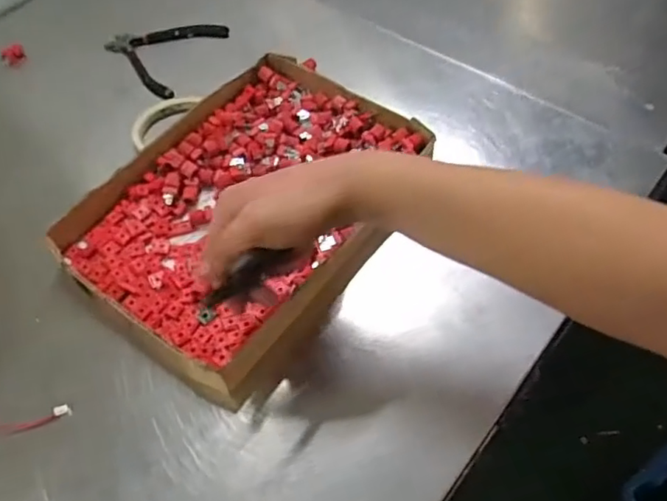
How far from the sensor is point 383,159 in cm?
37.3

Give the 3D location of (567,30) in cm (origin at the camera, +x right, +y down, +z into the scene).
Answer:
(28.3, -26.6, 70.1)

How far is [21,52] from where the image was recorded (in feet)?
2.427

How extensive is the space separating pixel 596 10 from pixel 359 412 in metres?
0.555

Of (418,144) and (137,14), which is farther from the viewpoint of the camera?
(137,14)

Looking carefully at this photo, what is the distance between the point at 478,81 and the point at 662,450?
41.0 cm

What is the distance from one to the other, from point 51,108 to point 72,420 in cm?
49.0

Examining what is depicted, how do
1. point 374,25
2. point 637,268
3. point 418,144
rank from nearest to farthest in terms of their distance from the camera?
point 637,268, point 418,144, point 374,25

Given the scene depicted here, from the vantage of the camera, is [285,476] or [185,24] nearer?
[285,476]

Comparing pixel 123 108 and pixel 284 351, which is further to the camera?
pixel 123 108

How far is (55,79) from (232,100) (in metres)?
0.312

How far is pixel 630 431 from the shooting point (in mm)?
412

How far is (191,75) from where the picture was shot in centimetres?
73.7

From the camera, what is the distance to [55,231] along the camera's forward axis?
0.547 m

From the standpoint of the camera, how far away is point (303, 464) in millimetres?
442

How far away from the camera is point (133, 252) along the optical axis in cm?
54.5

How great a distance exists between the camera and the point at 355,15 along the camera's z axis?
0.740 metres

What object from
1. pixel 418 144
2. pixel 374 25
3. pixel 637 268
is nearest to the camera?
pixel 637 268

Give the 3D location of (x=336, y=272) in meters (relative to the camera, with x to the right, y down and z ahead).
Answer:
(0.003, 0.019, 0.503)

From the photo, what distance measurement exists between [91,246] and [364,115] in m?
0.297

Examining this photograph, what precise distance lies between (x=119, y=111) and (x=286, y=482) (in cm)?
55.6

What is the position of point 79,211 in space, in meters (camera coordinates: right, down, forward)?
(-0.239, -0.037, 0.559)

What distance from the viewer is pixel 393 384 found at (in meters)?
0.481
